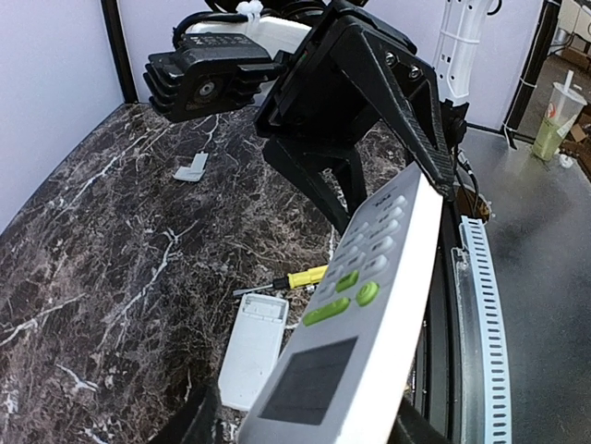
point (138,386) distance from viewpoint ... 11.4 inches.
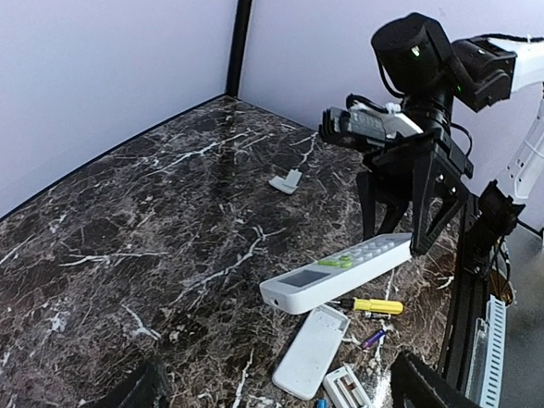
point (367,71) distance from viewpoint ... 28.4 inches.
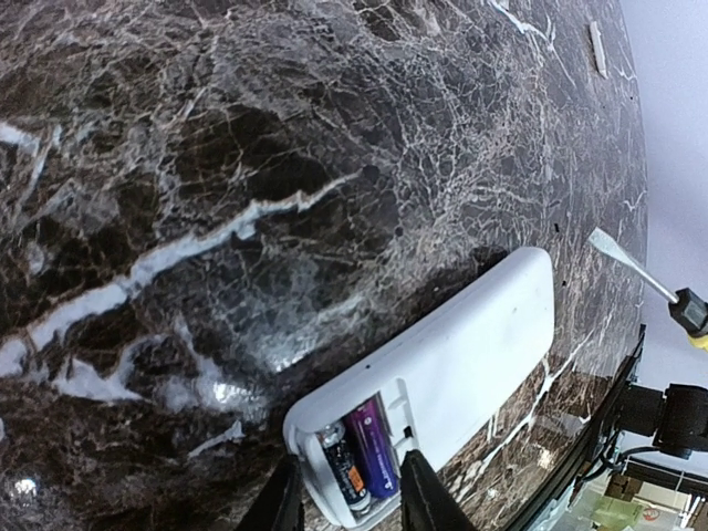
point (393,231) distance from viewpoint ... 4.6 inches.
